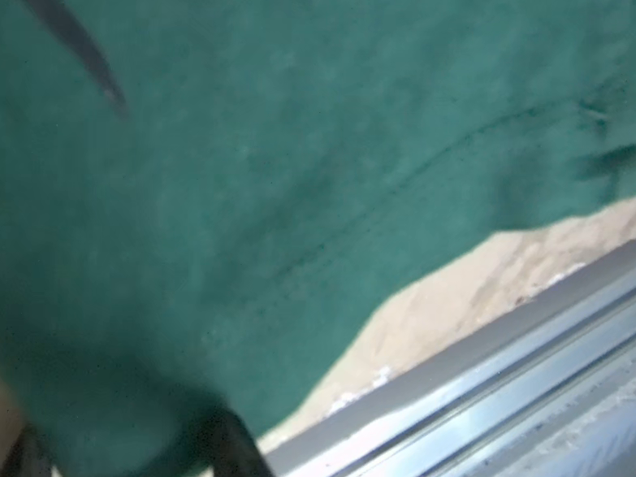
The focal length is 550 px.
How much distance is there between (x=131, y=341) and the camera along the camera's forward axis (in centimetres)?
8.7

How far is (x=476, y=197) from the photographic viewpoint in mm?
123

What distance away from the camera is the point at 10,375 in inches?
3.09

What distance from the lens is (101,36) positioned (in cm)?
5.6

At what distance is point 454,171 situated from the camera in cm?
11.2

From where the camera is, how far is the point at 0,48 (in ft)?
0.164

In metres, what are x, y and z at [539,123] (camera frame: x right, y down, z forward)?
(0.039, -0.021, 0.120)

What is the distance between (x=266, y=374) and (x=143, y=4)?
74 millimetres

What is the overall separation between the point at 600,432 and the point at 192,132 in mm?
264

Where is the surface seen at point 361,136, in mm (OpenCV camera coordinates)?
(6, -15, 89)

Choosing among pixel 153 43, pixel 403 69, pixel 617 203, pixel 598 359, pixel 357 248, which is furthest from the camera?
pixel 598 359

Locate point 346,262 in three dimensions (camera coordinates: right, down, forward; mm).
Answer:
(4, 4, 108)

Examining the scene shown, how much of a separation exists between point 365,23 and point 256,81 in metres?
0.017

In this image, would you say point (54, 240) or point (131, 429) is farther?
point (131, 429)

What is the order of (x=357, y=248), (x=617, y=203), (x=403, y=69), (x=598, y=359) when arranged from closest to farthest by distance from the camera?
(x=403, y=69) → (x=357, y=248) → (x=617, y=203) → (x=598, y=359)

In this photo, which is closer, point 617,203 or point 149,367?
point 149,367

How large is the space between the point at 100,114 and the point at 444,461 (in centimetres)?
17.7

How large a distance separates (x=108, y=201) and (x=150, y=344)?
0.029 meters

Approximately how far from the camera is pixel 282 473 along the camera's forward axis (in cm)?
15.0

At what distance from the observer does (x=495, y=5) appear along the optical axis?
0.303ft

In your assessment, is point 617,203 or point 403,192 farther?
point 617,203

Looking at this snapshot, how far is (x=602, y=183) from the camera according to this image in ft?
0.514

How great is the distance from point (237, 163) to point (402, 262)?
5.2 cm
